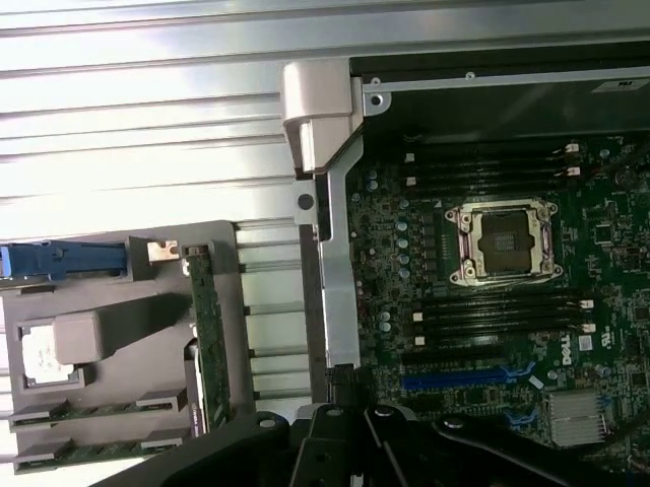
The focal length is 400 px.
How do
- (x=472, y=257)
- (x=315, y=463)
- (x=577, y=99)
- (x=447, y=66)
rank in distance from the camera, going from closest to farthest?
(x=315, y=463)
(x=447, y=66)
(x=577, y=99)
(x=472, y=257)

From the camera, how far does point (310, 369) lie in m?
0.357

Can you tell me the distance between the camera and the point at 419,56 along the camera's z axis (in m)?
0.207

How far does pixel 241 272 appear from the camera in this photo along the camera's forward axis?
372 millimetres

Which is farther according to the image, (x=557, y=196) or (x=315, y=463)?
(x=557, y=196)

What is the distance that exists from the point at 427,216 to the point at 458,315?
9.1cm

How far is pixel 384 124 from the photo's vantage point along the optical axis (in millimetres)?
297

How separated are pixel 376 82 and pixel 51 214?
13.00 inches

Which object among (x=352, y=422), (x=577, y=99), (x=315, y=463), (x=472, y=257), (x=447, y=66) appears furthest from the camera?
(x=472, y=257)

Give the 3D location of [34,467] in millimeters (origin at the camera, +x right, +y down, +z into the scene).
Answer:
(-247, 187, 338)

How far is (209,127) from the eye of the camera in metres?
0.373

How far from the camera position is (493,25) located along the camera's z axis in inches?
14.57

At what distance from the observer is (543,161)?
13.93 inches

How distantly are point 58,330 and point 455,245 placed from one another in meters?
0.302

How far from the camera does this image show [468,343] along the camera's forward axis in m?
0.354

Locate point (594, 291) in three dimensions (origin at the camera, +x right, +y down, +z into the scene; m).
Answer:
(0.243, 0.039, 0.356)

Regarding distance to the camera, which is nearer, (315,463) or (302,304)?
(315,463)

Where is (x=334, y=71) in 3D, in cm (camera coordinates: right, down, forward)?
(0.6, -9.2, 20.6)

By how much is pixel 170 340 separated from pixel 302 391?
129mm

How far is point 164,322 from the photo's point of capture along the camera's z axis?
341 mm

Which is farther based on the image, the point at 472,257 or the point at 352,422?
the point at 472,257

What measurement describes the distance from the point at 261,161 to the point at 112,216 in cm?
14.8

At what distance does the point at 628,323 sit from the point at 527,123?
204 mm
